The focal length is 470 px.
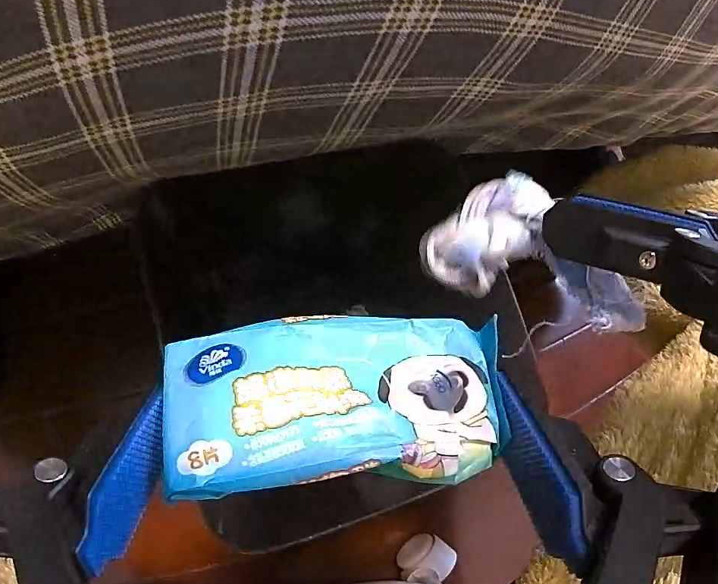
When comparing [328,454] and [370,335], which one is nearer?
[328,454]

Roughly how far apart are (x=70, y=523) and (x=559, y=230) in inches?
5.29

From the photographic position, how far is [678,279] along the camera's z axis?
88 mm

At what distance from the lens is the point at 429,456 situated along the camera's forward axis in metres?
0.086

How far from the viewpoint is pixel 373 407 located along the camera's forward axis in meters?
0.091

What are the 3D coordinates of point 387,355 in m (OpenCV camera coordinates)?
(0.006, 0.014, 0.103)

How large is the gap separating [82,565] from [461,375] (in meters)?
0.084

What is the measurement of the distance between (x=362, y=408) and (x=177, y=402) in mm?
36

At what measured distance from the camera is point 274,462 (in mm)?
77

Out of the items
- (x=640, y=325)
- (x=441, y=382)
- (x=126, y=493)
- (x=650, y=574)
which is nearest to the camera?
(x=650, y=574)

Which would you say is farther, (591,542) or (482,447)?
(482,447)

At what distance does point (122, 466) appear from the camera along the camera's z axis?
71 mm

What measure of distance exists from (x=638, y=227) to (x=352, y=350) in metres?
0.080

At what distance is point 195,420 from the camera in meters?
0.081

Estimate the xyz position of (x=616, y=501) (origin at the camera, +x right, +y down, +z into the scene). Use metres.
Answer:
(0.042, 0.035, 0.063)

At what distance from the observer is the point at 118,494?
6.8 cm

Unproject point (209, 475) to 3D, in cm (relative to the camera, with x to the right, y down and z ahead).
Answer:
(-2.6, 3.3, 7.5)

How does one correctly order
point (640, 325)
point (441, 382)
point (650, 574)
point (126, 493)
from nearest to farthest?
point (650, 574)
point (126, 493)
point (441, 382)
point (640, 325)

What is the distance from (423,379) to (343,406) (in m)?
0.020

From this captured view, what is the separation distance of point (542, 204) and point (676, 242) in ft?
0.151

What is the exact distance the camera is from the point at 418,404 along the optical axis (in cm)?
9.5

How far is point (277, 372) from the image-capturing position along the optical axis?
92 mm

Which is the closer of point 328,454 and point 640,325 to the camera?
point 328,454
